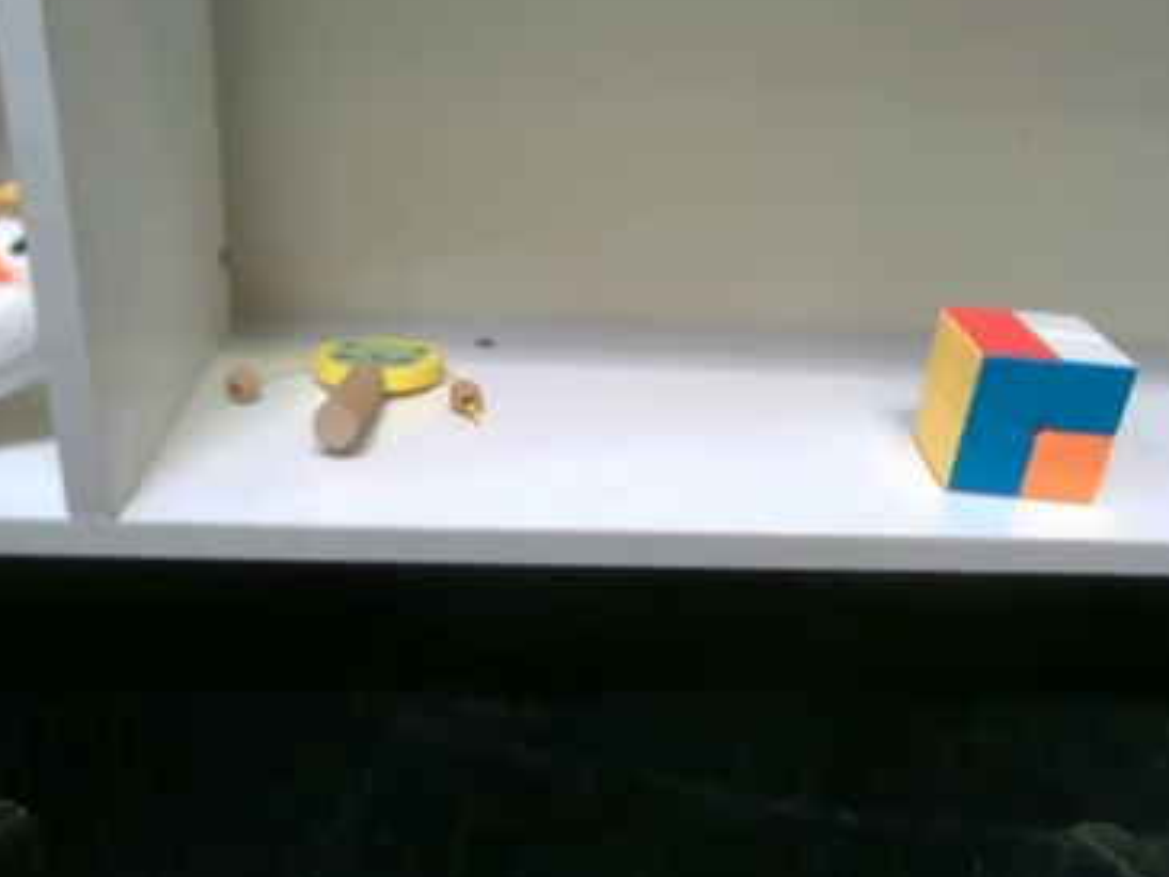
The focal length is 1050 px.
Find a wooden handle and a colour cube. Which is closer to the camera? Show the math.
Wooden handle: pixel (347, 414), depth ~ 36.0 cm
Colour cube: pixel (1032, 382), depth ~ 31.6 cm
Compare the depths: 31.6 < 36.0
Answer: colour cube
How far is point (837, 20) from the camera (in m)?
0.44
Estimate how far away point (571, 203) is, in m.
0.47
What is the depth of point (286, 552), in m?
0.30
